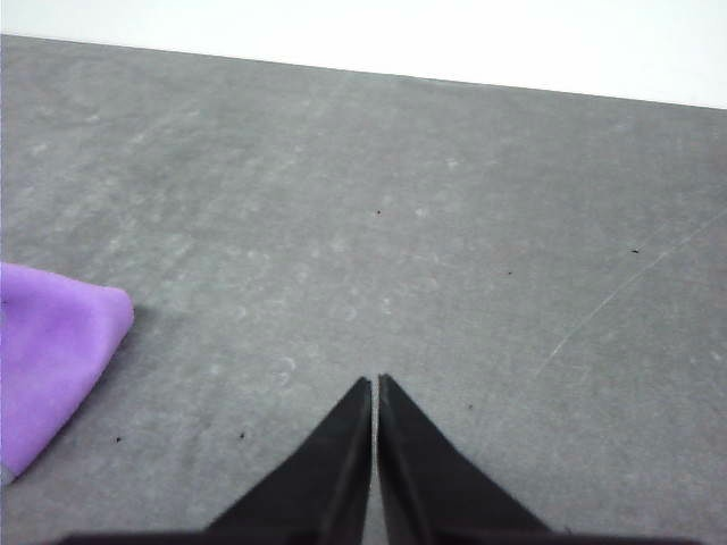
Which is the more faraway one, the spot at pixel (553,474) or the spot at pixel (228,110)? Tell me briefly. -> The spot at pixel (228,110) sits farther back.
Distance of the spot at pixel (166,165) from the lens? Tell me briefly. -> Looks like 53.5 centimeters.
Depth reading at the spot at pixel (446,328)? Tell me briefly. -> Its depth is about 38.2 centimeters.
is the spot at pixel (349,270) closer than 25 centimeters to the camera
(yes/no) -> no
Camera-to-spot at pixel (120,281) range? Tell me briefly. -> Its depth is about 41.7 centimeters.
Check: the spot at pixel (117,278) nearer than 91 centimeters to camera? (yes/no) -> yes
